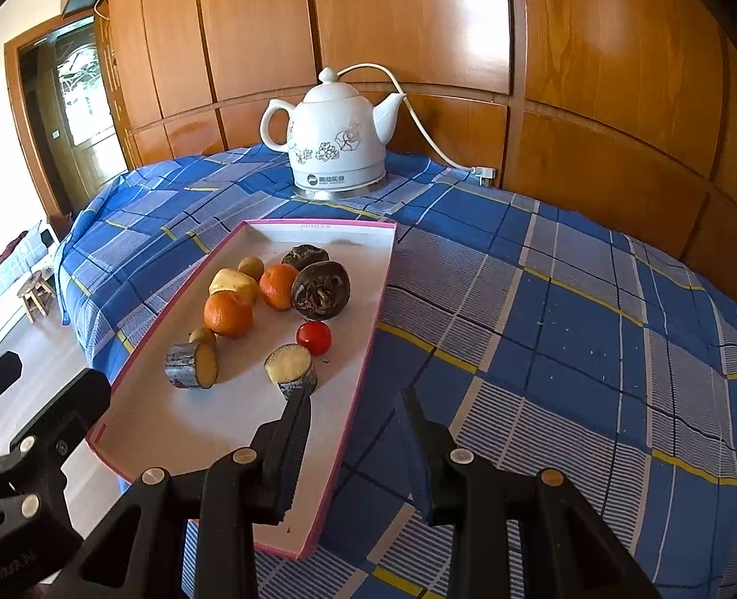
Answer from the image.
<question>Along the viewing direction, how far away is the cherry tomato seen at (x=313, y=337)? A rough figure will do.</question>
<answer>around 22 centimetres</answer>
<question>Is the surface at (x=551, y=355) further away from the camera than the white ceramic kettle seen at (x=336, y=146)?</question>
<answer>nope</answer>
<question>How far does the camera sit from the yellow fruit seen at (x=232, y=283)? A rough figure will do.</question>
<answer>around 26 centimetres</answer>
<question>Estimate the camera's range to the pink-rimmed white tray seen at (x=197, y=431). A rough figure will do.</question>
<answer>around 18 centimetres</answer>
